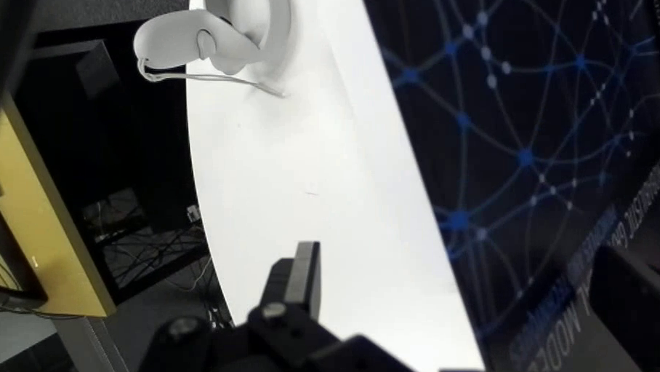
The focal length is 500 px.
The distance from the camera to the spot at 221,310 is 255 cm.
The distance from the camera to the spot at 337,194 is 50 cm.
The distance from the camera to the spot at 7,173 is 116 cm.
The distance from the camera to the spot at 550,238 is 16 cm.
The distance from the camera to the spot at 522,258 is 14 cm.
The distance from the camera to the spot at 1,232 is 135 cm.
